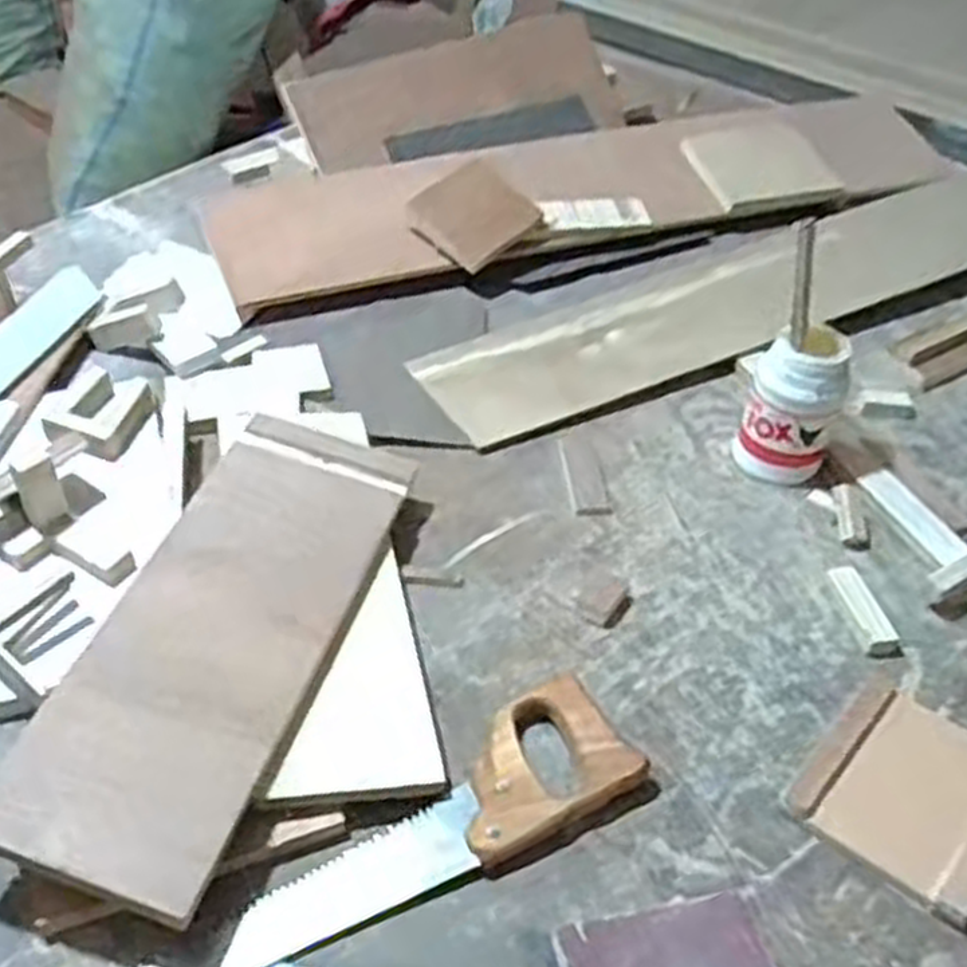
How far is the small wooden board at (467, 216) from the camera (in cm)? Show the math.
Opposite edges: (435, 248), (511, 183)
Physical span ~ 11.3 cm
Span in the image = sqrt((511 - 435)**2 + (248 - 183)**2) = 100 px
Focal length ~ 1060 px
Depth = focal length * physical span / span in the image = 1060 * 11.3 / 100 = 119.8 cm
